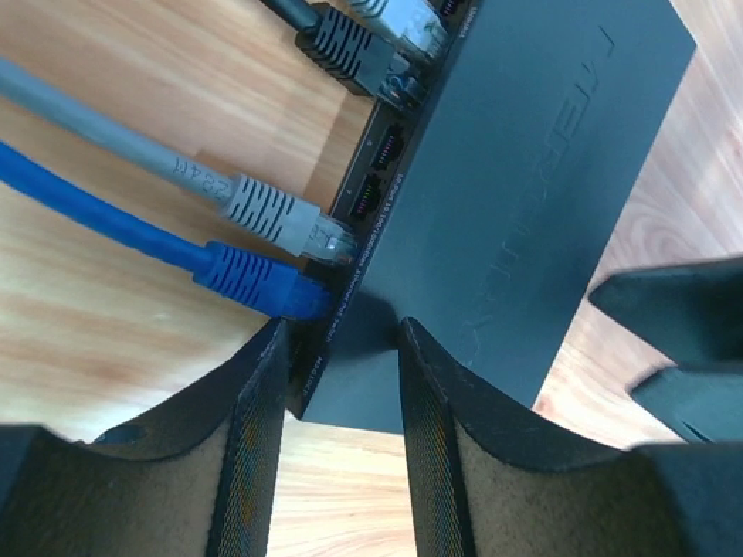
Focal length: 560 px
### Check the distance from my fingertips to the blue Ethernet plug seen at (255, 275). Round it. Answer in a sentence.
The gap from the gripper tips to the blue Ethernet plug seen at (255, 275) is around 3 cm.

